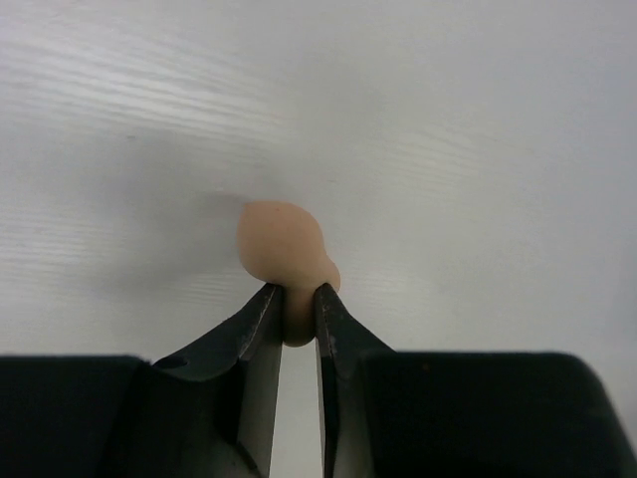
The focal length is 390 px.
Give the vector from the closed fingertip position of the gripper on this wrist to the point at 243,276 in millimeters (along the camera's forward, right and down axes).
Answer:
(56, -32, -1)

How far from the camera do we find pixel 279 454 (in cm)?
24.4

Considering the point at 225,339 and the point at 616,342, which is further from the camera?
the point at 616,342

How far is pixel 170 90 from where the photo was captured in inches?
6.66

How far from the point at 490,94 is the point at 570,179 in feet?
0.31

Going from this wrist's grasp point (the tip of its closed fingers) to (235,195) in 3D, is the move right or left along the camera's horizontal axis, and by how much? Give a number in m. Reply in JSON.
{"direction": "left", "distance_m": 0.033}

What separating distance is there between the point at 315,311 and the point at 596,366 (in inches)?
13.04

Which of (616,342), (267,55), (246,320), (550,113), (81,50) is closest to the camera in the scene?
(246,320)

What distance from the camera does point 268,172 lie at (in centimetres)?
19.4

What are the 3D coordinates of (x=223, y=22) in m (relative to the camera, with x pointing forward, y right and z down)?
(0.169, -0.040, -0.098)

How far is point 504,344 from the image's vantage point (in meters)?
0.29

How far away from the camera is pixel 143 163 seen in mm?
174

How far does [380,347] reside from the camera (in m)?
0.09

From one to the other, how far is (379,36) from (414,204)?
0.301 feet

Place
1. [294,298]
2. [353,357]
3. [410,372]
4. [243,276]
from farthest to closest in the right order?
[243,276] > [294,298] > [353,357] > [410,372]

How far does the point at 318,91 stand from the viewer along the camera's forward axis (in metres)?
0.19

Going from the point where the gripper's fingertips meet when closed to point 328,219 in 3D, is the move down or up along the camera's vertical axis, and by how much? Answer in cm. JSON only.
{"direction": "up", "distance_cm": 3.1}

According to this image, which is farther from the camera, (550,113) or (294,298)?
(550,113)

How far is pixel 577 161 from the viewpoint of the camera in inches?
10.40

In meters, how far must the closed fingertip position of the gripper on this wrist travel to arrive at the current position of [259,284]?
0.06

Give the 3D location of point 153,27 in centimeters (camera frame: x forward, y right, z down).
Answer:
(16.1, -6.7, -9.1)

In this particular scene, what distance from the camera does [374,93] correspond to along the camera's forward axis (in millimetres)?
201

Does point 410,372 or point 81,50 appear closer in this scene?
point 410,372

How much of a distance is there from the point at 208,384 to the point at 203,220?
0.15 metres

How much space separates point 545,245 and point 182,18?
26.6 cm

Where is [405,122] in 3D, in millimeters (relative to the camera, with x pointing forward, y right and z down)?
(212, 50, -67)

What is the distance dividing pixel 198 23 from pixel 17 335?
16.1cm
